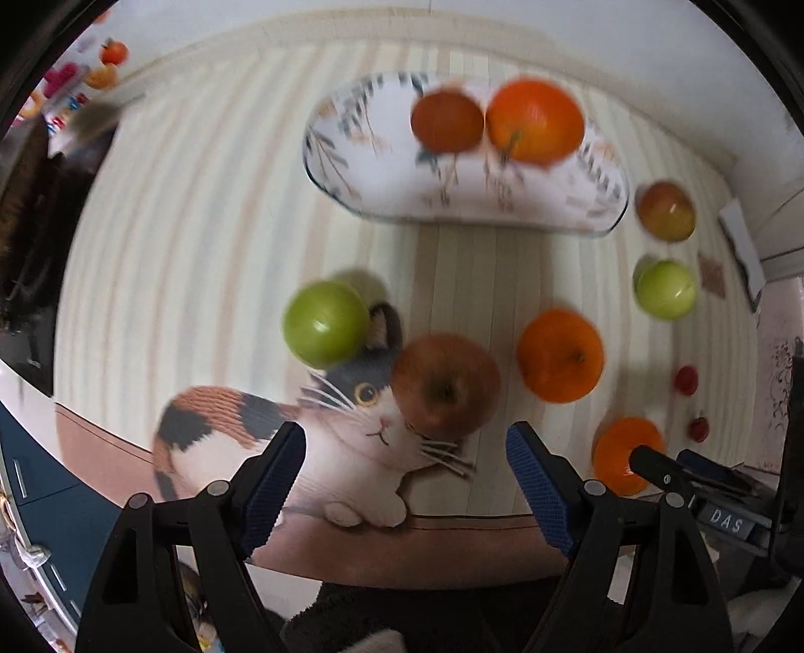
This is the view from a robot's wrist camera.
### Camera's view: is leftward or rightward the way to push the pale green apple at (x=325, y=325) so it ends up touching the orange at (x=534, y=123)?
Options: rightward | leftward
rightward

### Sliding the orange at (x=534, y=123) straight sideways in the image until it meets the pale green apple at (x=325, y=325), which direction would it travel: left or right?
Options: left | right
left

